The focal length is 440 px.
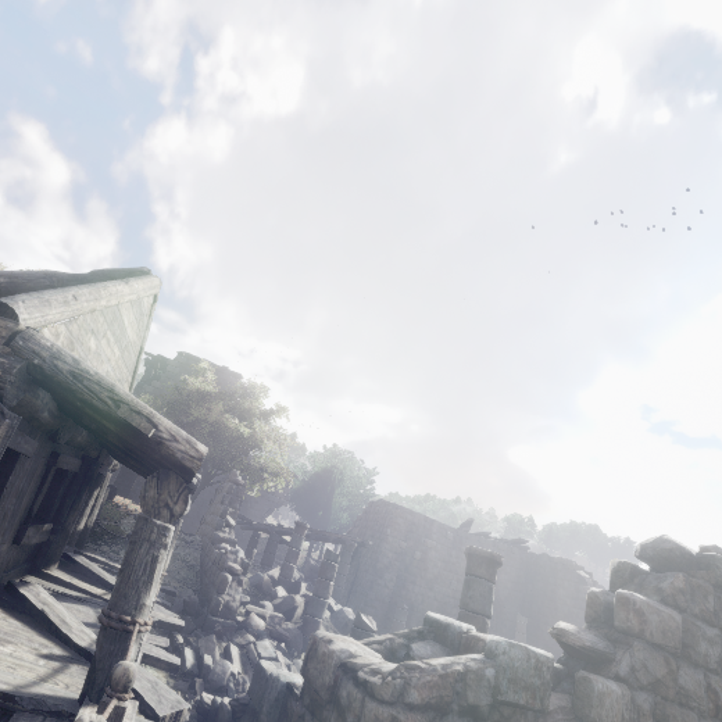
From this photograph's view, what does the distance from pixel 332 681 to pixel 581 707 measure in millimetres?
2265

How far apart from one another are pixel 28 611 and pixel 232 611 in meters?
5.73

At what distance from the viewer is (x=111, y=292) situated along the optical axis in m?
7.21

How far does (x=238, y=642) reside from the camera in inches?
384

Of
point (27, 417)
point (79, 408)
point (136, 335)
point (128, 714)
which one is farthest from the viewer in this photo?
point (136, 335)

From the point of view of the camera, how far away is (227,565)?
11.4 metres

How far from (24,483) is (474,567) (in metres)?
6.99

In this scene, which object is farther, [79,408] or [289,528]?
[289,528]

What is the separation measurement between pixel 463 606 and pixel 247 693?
3.43m

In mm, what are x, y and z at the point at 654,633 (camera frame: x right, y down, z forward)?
(2844, 2675, 4386)

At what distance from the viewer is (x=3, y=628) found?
503 cm

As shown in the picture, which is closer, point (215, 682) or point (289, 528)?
point (215, 682)

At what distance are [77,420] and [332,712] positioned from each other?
533 centimetres

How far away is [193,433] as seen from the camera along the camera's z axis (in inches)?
737

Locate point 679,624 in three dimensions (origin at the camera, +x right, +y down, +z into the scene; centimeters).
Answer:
(321, 268, 457)

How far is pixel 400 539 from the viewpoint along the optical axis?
23994 millimetres

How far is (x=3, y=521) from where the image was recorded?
5802mm

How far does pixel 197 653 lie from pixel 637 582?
8556 mm

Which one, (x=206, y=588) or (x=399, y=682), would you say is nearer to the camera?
(x=399, y=682)

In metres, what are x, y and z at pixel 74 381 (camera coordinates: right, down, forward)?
(-3.17, 0.24, 4.74)

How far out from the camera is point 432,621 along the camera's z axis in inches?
173

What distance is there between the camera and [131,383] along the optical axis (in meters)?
11.1

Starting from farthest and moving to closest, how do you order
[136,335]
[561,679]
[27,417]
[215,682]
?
[136,335]
[215,682]
[27,417]
[561,679]
